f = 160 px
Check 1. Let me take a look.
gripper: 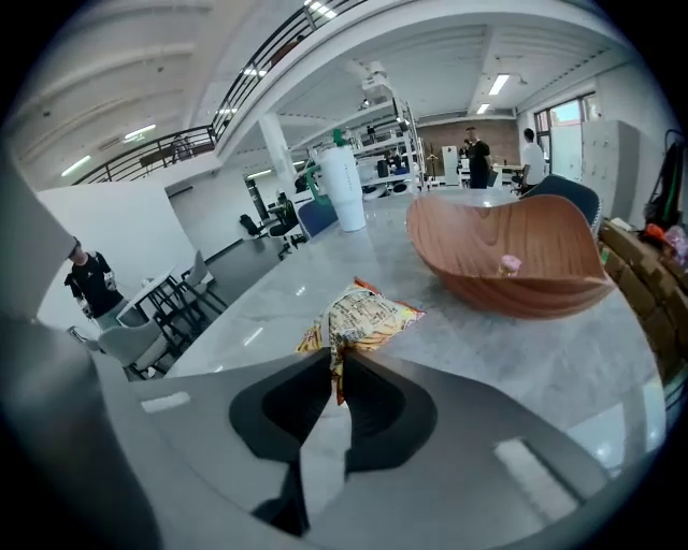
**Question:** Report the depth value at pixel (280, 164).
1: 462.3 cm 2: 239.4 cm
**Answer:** 2

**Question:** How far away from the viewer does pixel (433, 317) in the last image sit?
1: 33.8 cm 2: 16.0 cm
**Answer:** 2

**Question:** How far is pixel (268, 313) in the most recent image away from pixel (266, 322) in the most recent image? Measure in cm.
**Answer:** 2.2 cm

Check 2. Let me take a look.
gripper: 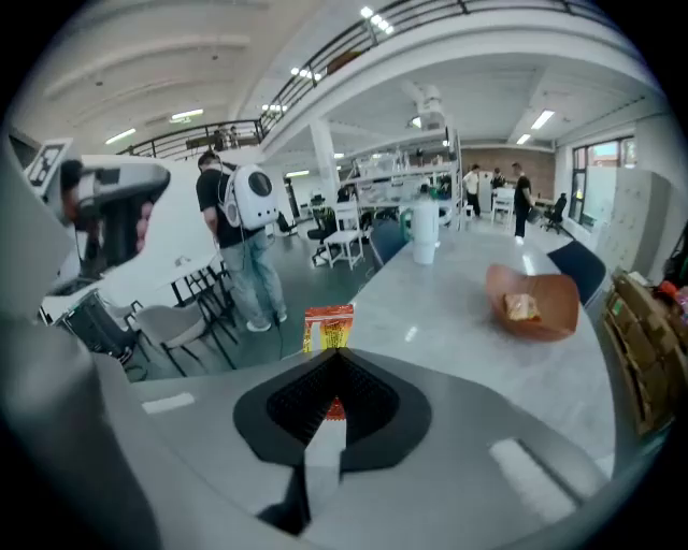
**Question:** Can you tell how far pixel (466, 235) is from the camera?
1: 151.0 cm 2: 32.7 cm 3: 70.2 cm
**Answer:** 3

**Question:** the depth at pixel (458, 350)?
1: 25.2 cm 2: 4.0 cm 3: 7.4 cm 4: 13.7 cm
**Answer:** 1

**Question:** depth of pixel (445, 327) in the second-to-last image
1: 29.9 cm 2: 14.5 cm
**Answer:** 2

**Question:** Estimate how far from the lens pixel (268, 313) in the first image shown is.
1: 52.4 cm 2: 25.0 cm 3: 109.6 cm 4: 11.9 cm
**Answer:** 2

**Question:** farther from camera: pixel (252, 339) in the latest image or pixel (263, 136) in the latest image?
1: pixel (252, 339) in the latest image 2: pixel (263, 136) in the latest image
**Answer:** 2

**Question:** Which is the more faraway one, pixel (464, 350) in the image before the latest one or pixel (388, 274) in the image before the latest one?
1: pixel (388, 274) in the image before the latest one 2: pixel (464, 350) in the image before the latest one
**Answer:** 1

